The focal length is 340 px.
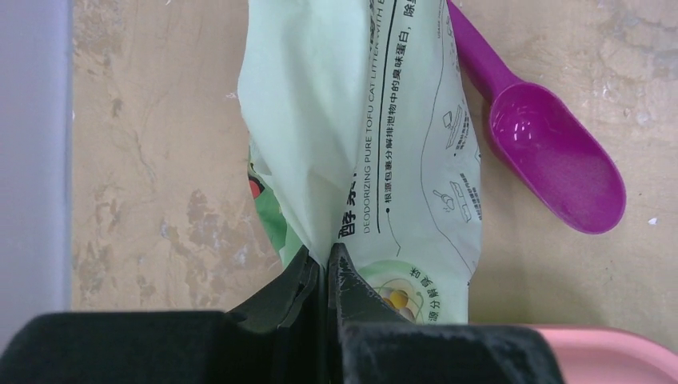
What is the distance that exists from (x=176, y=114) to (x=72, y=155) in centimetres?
16.1

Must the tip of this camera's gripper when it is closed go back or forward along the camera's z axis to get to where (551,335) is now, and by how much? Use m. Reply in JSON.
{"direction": "forward", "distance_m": 0.064}

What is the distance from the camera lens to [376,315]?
0.08m

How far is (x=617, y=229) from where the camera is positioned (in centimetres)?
27.3

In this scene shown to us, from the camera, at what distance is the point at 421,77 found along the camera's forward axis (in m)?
0.17

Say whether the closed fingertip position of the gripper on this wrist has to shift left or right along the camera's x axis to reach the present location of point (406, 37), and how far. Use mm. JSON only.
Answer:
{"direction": "right", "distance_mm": 36}

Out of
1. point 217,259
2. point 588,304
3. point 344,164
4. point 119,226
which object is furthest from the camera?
point 119,226

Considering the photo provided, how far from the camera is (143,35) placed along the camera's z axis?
395 mm

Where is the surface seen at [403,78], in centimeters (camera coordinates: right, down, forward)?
(2.8, -5.5, 16.1)

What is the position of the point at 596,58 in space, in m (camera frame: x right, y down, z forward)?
(0.207, -0.111, 0.278)

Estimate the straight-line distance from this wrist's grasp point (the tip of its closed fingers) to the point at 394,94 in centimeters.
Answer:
7.9

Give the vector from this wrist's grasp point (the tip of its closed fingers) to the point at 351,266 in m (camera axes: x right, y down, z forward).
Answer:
(0.010, -0.001, -0.032)

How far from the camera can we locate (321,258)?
0.409 ft

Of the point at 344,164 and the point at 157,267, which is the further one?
the point at 157,267

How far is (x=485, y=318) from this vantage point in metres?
0.30

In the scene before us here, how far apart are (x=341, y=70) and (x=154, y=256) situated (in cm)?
36.2

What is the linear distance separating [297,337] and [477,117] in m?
0.28

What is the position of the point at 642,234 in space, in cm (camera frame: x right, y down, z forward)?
(23.7, 3.1, 27.0)

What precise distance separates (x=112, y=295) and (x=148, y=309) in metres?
0.06

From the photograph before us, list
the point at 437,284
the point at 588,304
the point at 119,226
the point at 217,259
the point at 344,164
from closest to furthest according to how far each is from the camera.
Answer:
the point at 344,164, the point at 437,284, the point at 588,304, the point at 217,259, the point at 119,226

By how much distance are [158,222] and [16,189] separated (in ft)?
0.59

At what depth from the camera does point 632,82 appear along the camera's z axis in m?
0.27

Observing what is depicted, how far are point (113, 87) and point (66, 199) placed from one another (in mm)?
156

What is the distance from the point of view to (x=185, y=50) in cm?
38.0

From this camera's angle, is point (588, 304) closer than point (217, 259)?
Yes

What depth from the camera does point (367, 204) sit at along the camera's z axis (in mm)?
159

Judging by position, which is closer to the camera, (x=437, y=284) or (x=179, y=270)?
(x=437, y=284)
